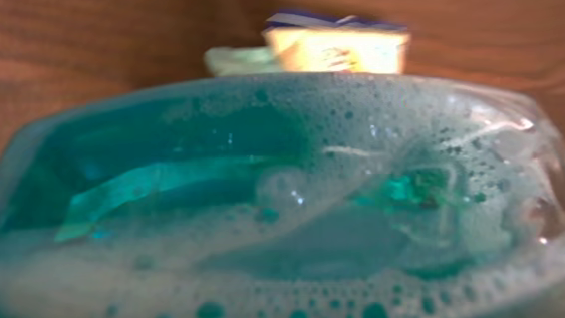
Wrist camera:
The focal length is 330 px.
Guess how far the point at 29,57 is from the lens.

Roughly 0.199 m.

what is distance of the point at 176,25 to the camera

Around 0.228 m.

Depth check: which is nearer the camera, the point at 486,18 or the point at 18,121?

The point at 18,121, it seems.

